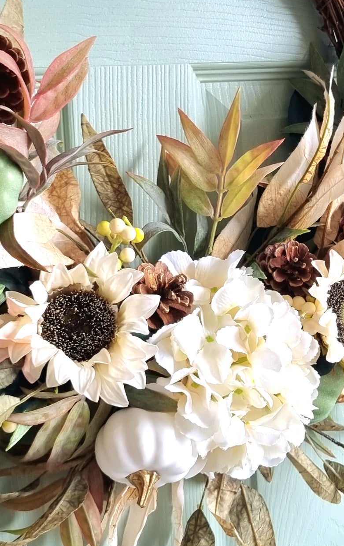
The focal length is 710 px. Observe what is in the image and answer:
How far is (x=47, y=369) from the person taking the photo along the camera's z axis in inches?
21.2

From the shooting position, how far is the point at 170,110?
0.69 metres

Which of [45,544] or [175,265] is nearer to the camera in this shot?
[175,265]

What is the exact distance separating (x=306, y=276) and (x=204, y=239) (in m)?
0.11

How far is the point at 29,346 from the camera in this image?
1.77 ft

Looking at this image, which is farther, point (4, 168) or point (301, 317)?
point (301, 317)

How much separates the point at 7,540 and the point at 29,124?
1.35ft

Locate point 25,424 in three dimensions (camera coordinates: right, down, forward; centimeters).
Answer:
(-11, 12, 56)

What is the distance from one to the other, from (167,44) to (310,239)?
239 mm

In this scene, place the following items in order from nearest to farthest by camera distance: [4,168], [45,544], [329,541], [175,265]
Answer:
[4,168]
[175,265]
[45,544]
[329,541]

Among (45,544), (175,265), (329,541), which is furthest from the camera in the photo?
(329,541)

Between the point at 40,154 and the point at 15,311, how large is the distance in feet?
0.40

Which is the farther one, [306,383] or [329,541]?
[329,541]

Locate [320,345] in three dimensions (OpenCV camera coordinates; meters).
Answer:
(0.14, 0.07, 0.65)

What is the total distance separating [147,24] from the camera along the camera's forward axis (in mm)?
674

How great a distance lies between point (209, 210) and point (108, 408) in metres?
0.20

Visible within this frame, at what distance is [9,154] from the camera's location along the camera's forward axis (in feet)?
1.63

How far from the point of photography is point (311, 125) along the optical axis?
0.62 meters

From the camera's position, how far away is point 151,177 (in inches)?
27.7

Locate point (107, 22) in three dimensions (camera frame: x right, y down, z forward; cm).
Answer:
(-6, -24, 66)

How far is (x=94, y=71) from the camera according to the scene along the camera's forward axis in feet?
2.16

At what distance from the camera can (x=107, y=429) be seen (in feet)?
1.98

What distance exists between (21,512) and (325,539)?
0.37 m
